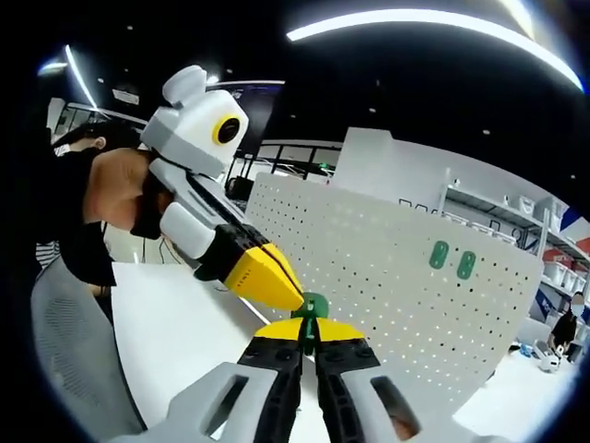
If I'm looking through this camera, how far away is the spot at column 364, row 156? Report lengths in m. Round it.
The depth is 2.79 m.
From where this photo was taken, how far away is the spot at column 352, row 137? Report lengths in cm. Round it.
I'd say 293 cm.
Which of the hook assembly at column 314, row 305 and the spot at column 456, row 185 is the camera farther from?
the spot at column 456, row 185
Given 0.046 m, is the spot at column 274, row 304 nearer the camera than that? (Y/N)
N
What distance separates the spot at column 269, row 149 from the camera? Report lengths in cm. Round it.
516 cm, roughly.
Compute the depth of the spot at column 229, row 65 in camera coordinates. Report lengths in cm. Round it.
Looks like 190 cm.
